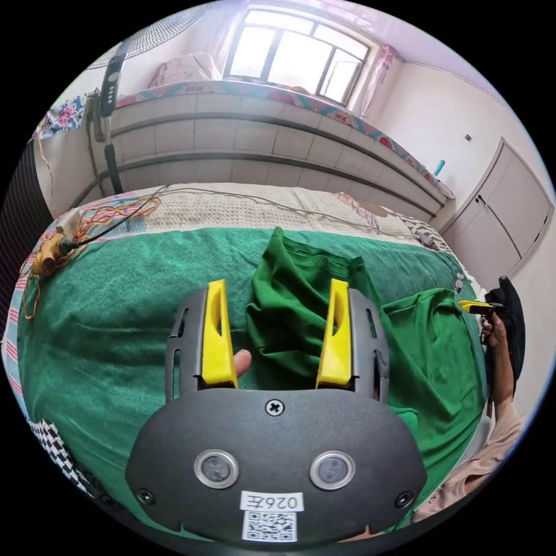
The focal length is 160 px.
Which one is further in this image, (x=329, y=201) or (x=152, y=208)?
(x=329, y=201)

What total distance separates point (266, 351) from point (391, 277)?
1.026ft

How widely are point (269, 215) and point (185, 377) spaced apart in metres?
0.35

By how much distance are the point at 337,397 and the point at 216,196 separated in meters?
0.43

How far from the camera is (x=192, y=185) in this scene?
1.198 feet

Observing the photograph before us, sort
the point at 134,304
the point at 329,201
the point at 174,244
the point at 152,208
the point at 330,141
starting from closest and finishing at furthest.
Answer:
the point at 134,304 < the point at 174,244 < the point at 152,208 < the point at 329,201 < the point at 330,141

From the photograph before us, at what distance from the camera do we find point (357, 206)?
0.51 metres

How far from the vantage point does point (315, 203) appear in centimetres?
43.9

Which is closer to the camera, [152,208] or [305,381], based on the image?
[305,381]

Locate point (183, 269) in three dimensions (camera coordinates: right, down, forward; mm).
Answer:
(-133, -18, 203)

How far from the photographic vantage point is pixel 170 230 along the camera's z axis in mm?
266

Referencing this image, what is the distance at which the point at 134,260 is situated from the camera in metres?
0.19

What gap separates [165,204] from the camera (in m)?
0.30

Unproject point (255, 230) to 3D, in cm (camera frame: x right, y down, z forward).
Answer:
(-4.4, -9.4, 28.6)

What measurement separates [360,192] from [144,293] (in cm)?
164.9

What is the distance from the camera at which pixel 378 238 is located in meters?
0.44

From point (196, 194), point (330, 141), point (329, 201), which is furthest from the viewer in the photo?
point (330, 141)

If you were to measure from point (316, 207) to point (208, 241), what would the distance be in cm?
32.2

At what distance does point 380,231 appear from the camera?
18.46 inches

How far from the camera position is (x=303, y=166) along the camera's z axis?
0.97 metres

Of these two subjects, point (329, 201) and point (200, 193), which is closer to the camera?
point (200, 193)

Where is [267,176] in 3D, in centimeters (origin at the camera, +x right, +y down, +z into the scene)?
(-8.3, -72.6, 98.8)

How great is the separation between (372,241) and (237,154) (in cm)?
94.2
